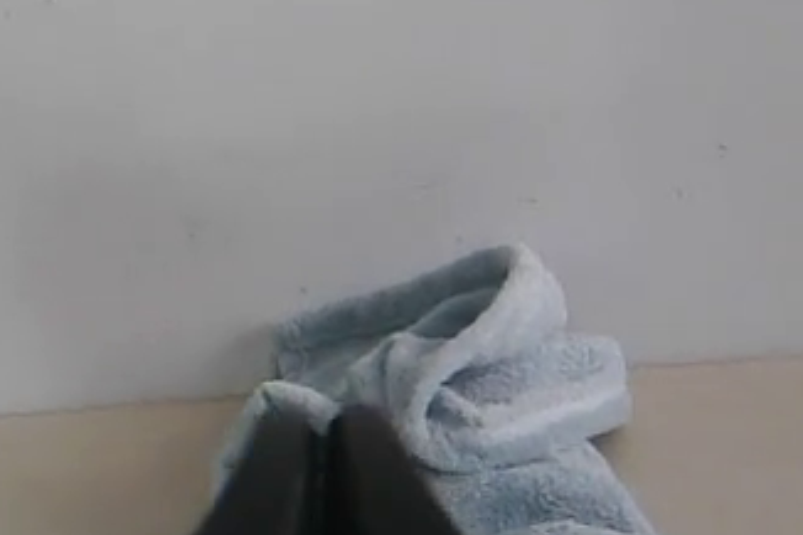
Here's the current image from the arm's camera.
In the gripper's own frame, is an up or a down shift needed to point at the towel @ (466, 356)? Down
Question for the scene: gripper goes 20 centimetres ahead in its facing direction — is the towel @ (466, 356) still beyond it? Yes
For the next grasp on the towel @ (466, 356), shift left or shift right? Right
